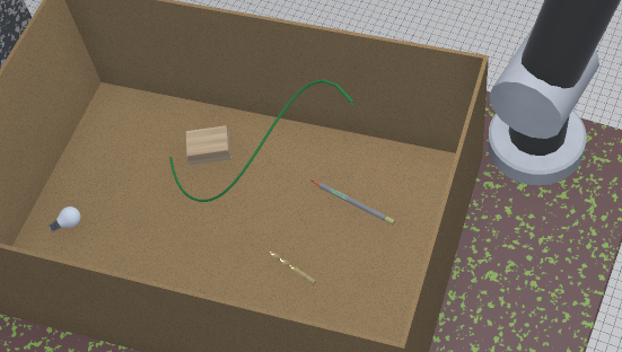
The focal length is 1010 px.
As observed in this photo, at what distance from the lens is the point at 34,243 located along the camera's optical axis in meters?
1.412

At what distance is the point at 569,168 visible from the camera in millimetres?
1361

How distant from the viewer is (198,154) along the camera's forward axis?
143.6 cm

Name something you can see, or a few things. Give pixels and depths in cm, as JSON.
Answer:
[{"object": "bulb", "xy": [66, 219], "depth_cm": 139.8}, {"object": "pen", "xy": [355, 202], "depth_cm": 138.3}, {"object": "block", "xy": [208, 144], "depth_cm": 144.3}]

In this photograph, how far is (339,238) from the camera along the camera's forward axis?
1.363m

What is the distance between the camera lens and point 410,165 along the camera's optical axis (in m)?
1.416

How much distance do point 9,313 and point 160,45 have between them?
0.418 meters

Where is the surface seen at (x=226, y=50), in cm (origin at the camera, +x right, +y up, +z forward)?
(-11.6, 17.3, 138.7)

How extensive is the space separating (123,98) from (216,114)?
15.0 centimetres

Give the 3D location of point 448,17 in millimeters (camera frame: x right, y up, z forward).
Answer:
(339, 390, 2468)

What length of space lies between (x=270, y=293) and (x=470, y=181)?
30.2 centimetres

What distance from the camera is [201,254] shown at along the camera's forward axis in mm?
1373

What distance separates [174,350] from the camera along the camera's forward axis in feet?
4.141

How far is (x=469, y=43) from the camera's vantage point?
7.927ft
